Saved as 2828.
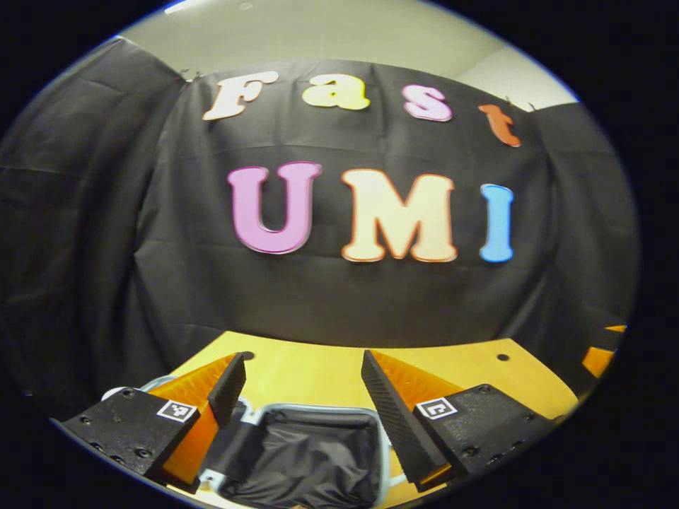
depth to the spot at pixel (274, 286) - 69.3 centimeters
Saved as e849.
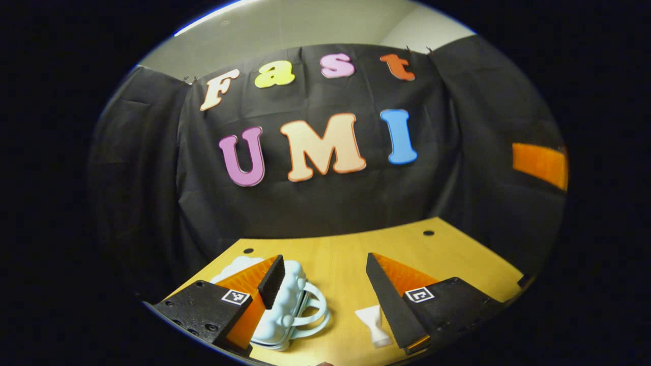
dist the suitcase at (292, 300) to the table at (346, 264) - 25.7 centimeters
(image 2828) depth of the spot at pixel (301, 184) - 60.0 centimeters
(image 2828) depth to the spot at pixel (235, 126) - 56.1 centimeters
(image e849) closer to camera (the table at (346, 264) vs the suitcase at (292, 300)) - the suitcase
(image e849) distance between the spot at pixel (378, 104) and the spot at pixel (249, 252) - 93.5 centimeters
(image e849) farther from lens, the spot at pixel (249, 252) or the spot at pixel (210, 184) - the spot at pixel (210, 184)
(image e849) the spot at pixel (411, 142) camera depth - 65.0 centimeters
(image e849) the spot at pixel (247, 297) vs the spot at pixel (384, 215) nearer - the spot at pixel (247, 297)
